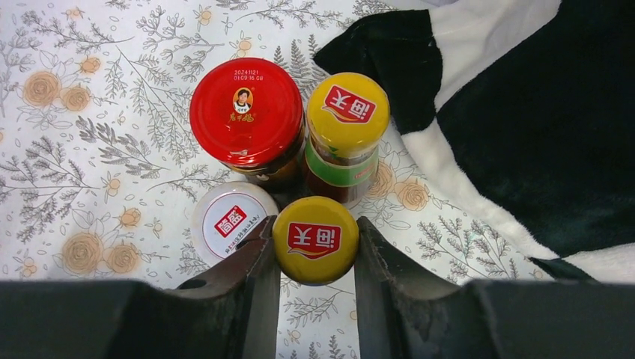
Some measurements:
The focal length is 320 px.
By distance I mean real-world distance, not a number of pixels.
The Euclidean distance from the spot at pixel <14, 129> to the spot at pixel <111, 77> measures 11.1 centimetres.
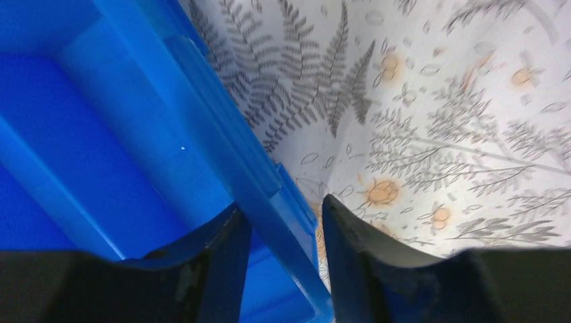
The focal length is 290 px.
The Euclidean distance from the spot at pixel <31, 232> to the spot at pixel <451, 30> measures 29.6 centimetres.
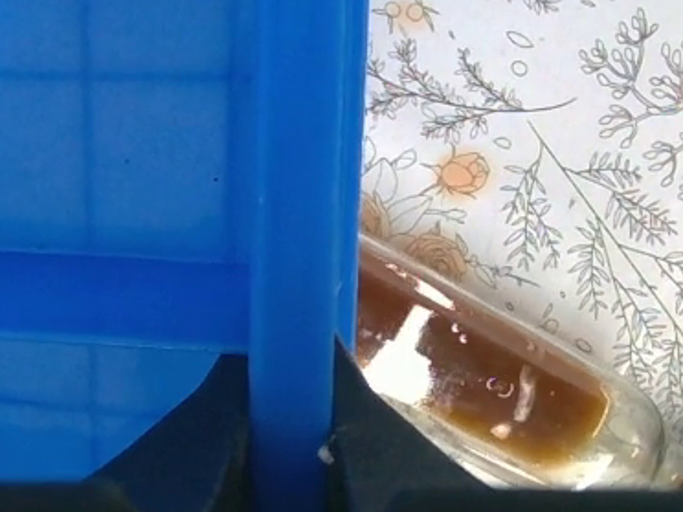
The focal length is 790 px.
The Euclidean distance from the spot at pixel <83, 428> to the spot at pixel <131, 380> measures 2.0 centimetres.
